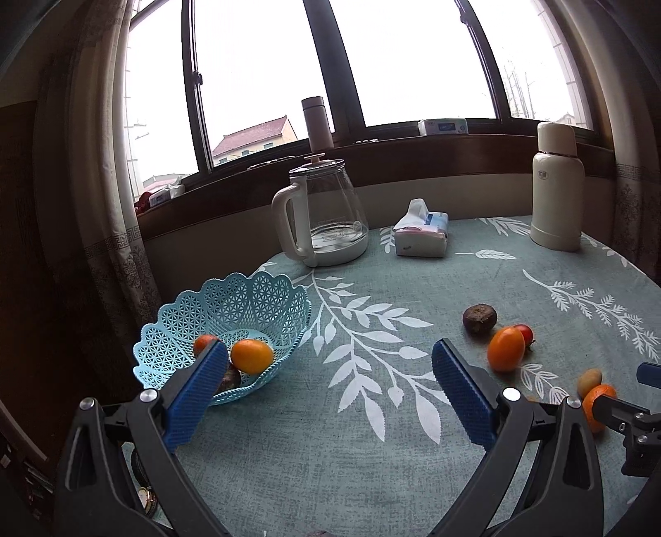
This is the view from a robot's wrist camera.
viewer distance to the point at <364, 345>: 26.5 centimetres
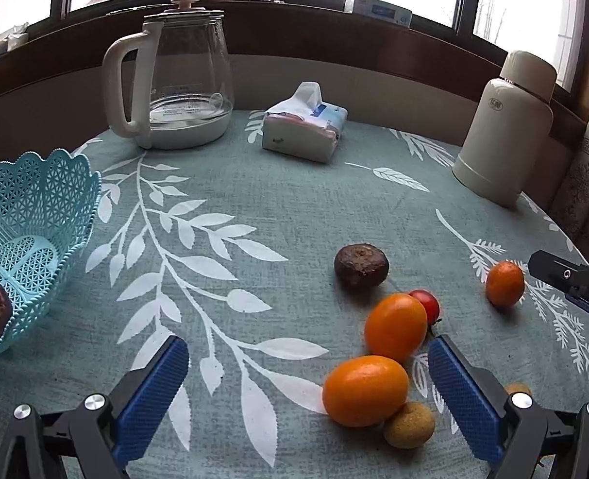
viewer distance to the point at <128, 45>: 24.6 centimetres
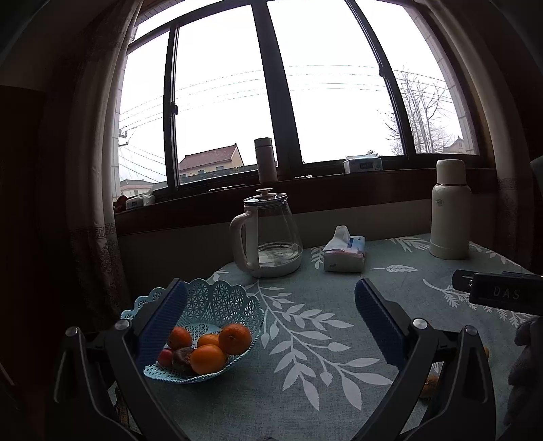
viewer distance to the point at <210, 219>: 74.7 centimetres
